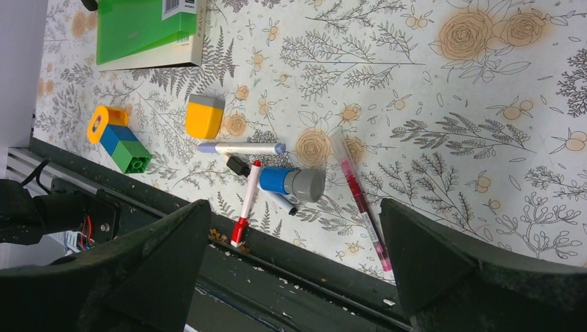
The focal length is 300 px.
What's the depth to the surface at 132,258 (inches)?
roughly 3.2 in
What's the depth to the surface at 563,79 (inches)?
roughly 8.9 in
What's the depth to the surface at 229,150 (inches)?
roughly 14.2 in
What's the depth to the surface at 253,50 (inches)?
roughly 14.0 in
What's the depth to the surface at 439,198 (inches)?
roughly 10.5 in
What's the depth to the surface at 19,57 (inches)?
roughly 24.7 in
